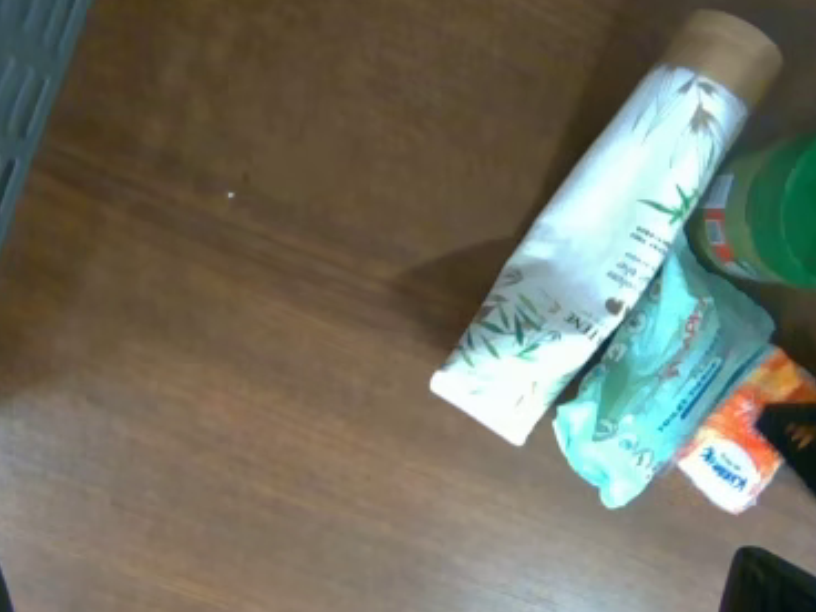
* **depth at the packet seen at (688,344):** 0.324 metres
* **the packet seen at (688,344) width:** 0.056 metres
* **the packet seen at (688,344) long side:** 0.118 metres
